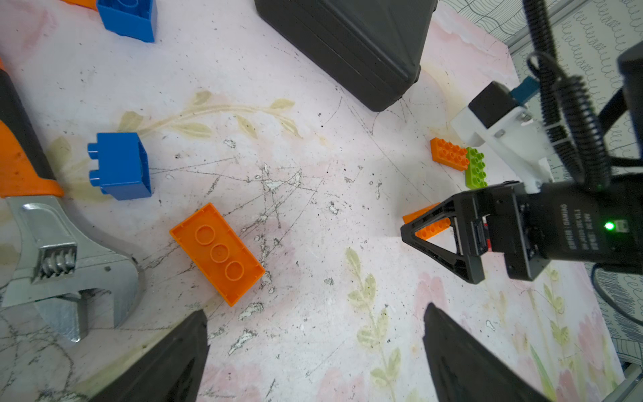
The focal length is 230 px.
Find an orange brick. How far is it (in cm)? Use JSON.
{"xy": [204, 235], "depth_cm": 15.8}
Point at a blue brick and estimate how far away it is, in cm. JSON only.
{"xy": [121, 176], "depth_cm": 13.1}
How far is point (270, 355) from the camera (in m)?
0.17
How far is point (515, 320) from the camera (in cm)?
30.6
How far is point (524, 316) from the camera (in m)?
0.32
